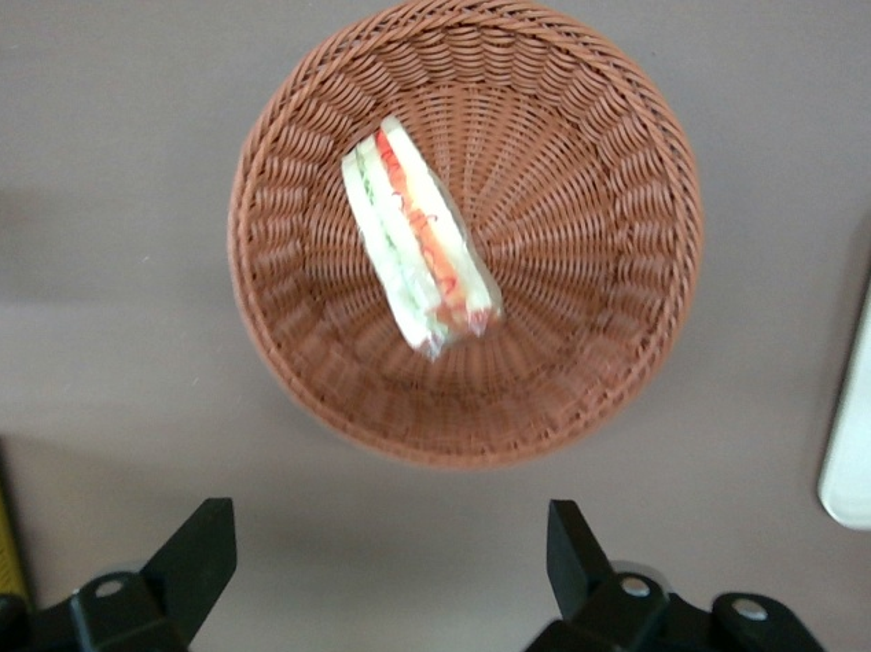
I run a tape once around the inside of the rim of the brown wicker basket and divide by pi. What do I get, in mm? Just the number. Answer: 271
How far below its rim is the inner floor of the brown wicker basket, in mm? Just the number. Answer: 45
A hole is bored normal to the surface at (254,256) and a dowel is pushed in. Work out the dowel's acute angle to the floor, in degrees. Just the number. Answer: 25
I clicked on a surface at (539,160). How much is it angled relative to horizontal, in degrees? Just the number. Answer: 3
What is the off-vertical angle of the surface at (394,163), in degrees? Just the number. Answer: 44
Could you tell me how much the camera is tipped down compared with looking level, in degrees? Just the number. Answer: 74
